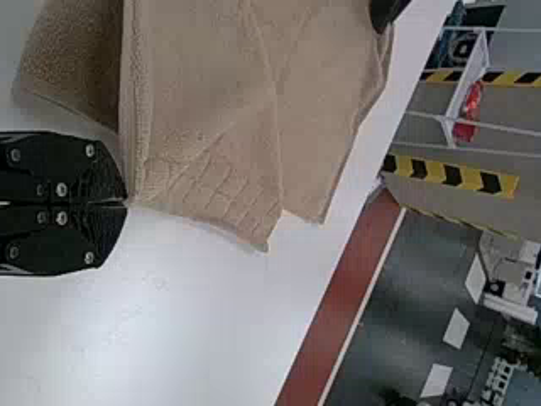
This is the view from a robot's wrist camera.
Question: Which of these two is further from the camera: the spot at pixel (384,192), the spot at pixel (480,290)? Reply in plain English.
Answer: Of the spot at pixel (384,192) and the spot at pixel (480,290), the one sitting further away is the spot at pixel (480,290).

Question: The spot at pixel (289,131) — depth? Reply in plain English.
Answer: Measured from the camera, the spot at pixel (289,131) is 44.6 centimeters away.

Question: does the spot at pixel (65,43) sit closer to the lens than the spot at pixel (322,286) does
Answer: yes

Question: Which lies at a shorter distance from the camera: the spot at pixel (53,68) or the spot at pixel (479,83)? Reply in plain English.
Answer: Depth-wise, of the spot at pixel (53,68) and the spot at pixel (479,83), the nearer is the spot at pixel (53,68).

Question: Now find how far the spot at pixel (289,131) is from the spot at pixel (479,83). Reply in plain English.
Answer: The spot at pixel (479,83) and the spot at pixel (289,131) are 194.9 centimeters apart.

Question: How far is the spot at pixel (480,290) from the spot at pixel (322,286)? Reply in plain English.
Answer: Straight-line distance, the spot at pixel (480,290) to the spot at pixel (322,286): 783.3 centimeters.

